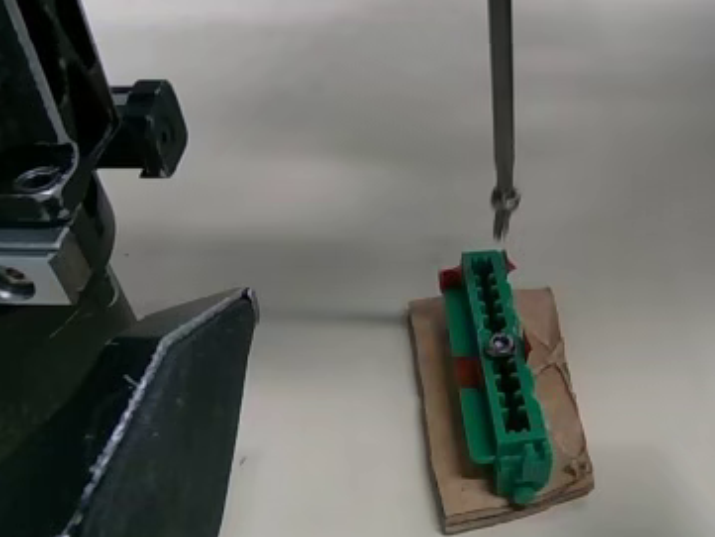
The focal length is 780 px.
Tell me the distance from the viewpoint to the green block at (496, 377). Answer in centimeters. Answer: 13.2 cm
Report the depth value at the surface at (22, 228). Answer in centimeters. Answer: 10.2 cm
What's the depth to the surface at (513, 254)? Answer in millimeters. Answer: 171 mm
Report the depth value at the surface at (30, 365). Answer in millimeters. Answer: 122 mm
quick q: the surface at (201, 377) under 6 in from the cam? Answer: Yep
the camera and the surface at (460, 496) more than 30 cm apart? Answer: Nope
